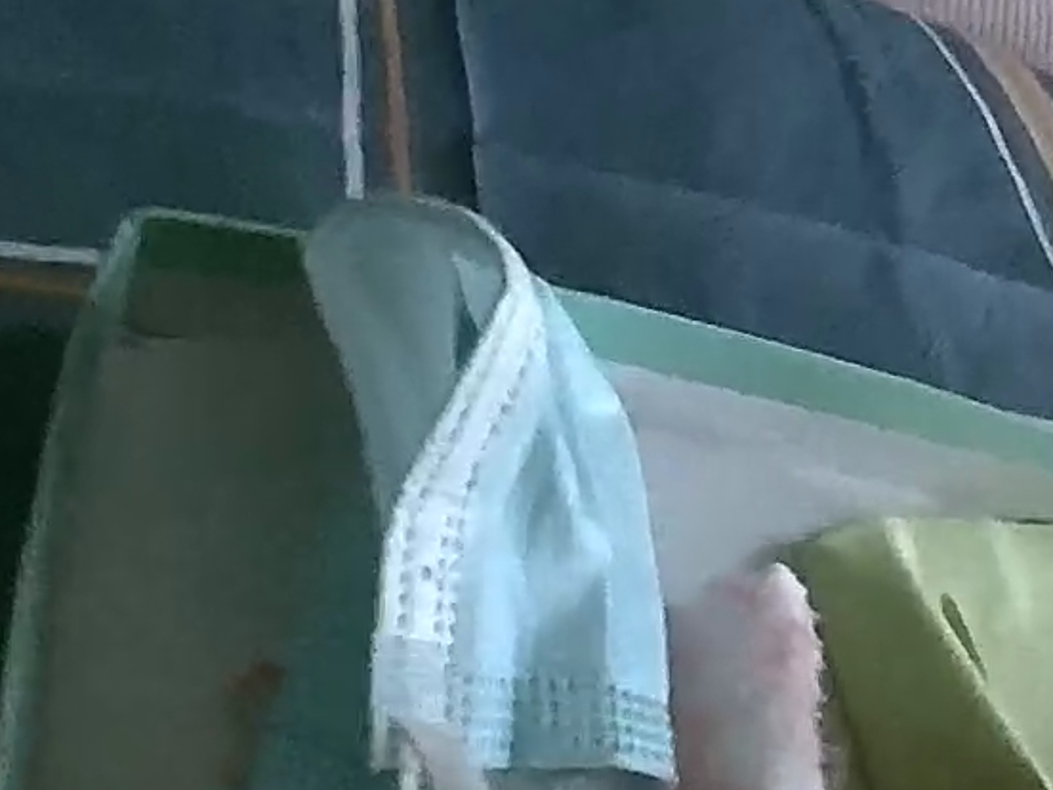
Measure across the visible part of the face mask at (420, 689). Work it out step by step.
True size ≈ 5.2 cm
Opposite edges: (287, 675), (668, 717)
Size in the image = √((668 − 287)² + (717 − 675)²) = 383 px
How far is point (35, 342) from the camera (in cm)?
18.7
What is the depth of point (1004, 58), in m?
0.343
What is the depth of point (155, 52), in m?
0.220
